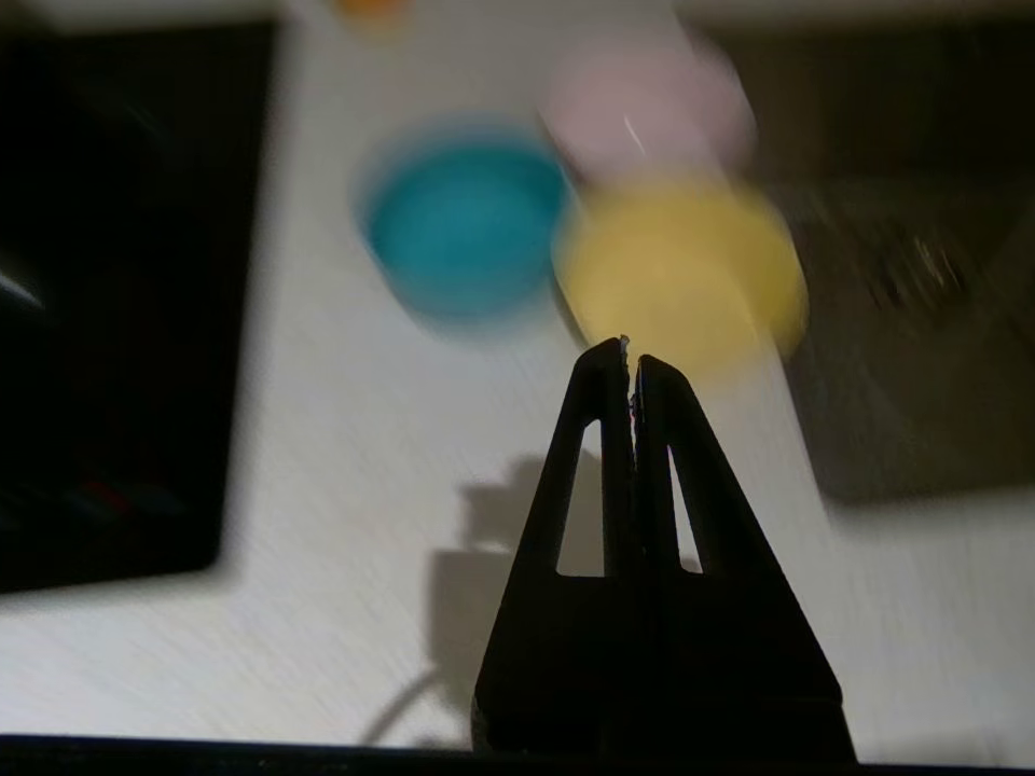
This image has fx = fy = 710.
Width of the yellow bowl at x=676, y=262 please.
Options: 177 mm | 125 mm | 251 mm | 356 mm
Answer: 125 mm
Compute the depth of the pale pink bowl at x=647, y=109 in camera coordinates.
Options: 1771 mm | 482 mm | 252 mm | 924 mm
Answer: 482 mm
